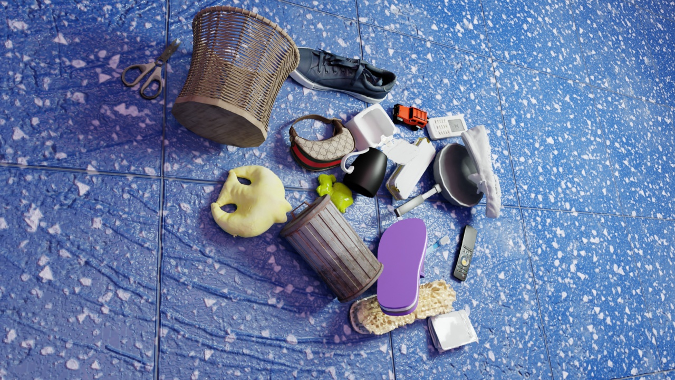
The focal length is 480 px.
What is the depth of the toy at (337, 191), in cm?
111.4
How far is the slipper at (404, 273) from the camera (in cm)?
108.1
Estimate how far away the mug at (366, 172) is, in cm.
111.9
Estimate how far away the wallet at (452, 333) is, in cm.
115.9
